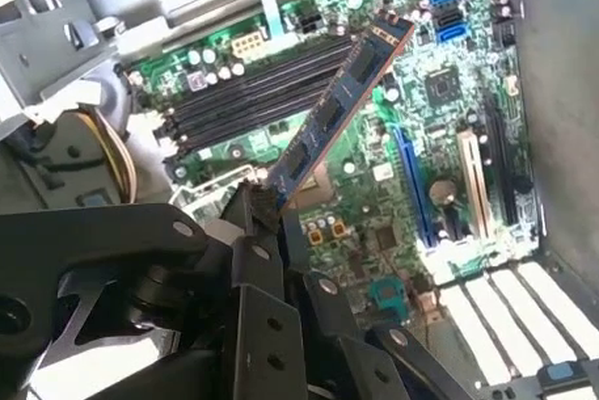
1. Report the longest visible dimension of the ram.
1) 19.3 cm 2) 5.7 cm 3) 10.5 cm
2
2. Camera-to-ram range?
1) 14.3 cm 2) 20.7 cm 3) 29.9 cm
1
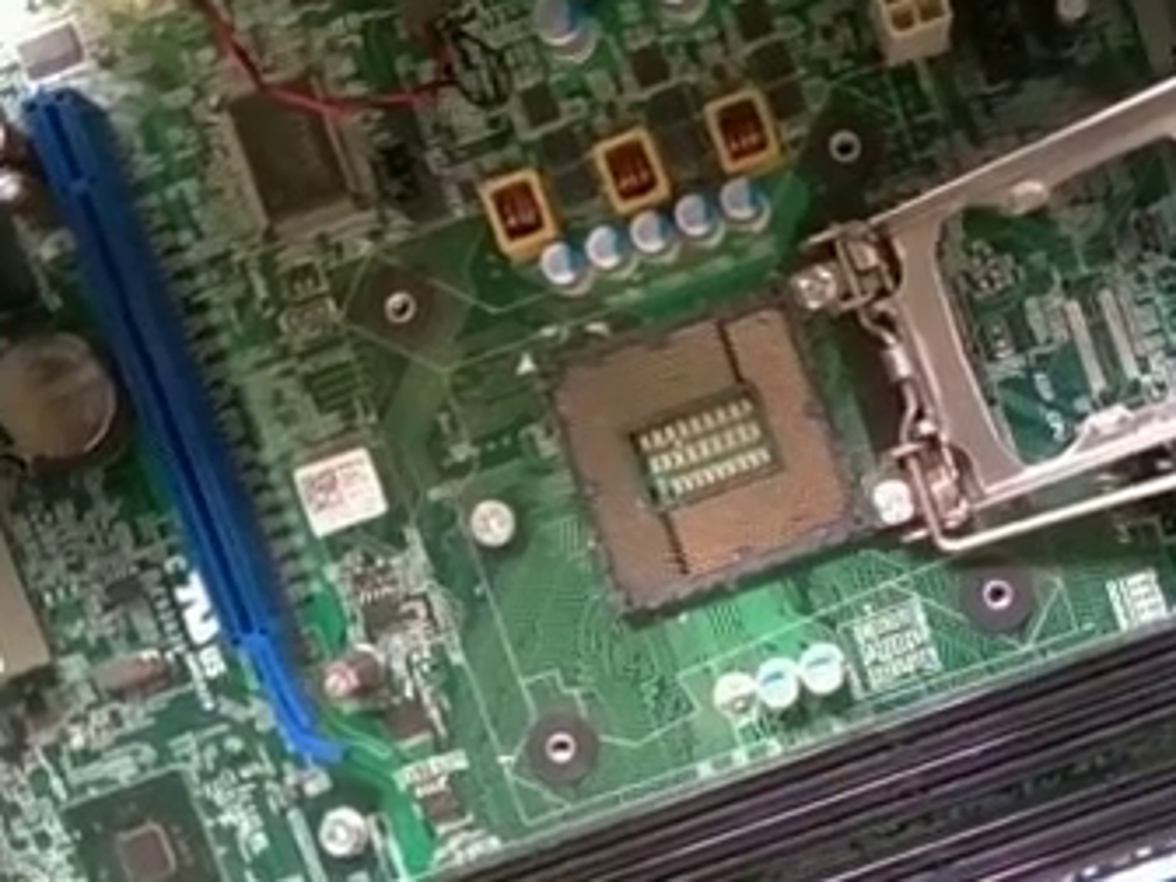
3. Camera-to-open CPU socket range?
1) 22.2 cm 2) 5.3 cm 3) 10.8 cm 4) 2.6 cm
1
